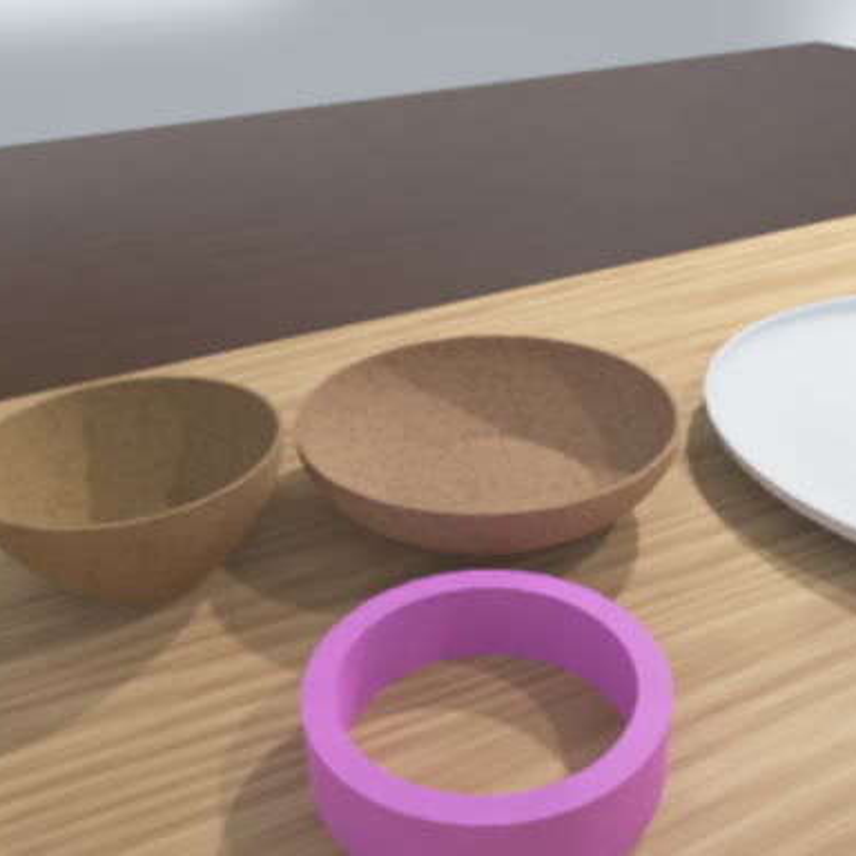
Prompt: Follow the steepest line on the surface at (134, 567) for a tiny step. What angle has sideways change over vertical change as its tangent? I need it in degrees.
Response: 27°

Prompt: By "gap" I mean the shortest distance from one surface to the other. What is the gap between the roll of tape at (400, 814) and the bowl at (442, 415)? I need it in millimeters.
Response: 13 millimeters

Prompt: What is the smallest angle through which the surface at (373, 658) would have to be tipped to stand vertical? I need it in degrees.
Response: 0°

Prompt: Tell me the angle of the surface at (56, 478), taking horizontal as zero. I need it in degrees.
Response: 58°

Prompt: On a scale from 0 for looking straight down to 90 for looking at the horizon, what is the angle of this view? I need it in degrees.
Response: 62°

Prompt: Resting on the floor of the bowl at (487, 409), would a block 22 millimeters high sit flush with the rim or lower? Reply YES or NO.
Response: YES

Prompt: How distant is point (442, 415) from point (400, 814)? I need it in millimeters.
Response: 212 millimeters

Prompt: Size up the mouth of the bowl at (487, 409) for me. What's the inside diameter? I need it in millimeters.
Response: 130 millimeters

